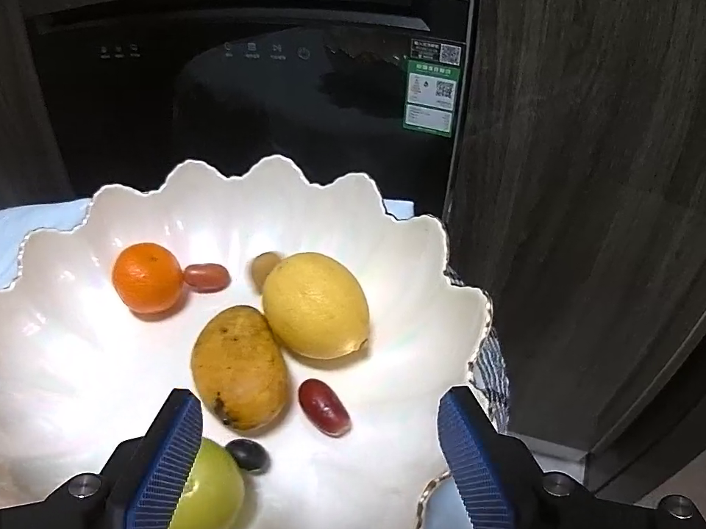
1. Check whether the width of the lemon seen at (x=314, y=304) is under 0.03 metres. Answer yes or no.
no
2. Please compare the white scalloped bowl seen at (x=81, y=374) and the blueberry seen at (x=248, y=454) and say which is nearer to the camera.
the blueberry
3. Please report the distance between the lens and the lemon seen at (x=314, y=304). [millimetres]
224 millimetres
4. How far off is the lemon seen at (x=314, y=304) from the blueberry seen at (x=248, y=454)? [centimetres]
8.0 centimetres
